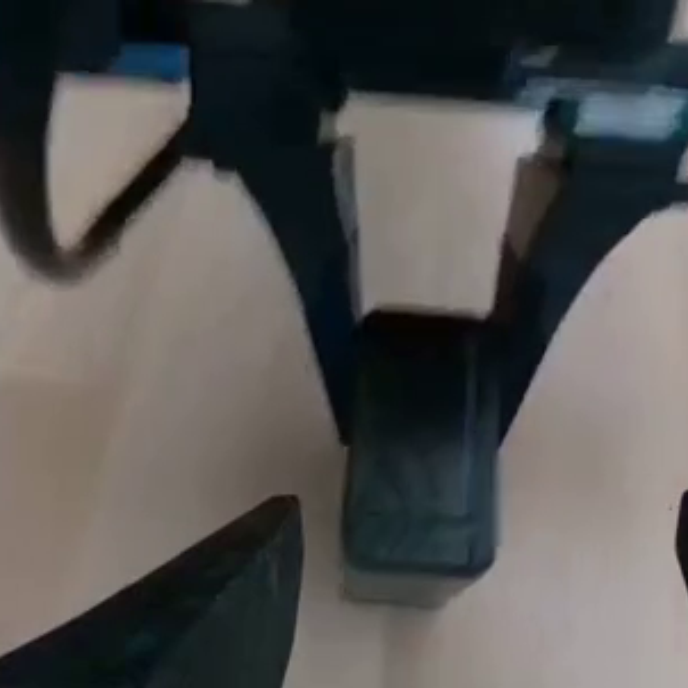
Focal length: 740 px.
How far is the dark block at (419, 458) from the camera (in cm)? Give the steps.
Physical span ≈ 3.0 cm
Endpoints: (350, 457), (496, 461)
Apparent span = sqrt((496 - 350)^2 + (461 - 457)^2) = 146 px
Distance from the camera = focal length * physical span / apparent span = 740 * 3.0 / 146 = 15.2 cm
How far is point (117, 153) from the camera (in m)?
0.284
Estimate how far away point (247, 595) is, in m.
0.081
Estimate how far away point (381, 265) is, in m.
0.268
